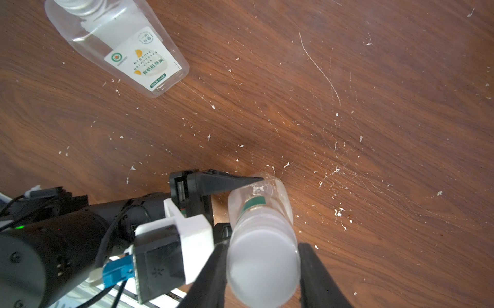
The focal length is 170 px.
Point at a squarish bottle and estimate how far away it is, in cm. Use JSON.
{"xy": [263, 259], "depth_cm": 8.2}
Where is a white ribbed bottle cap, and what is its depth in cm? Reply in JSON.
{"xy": [86, 10], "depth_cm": 15.4}
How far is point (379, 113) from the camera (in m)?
0.31
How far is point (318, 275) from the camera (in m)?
0.07
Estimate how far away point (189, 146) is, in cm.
29.6
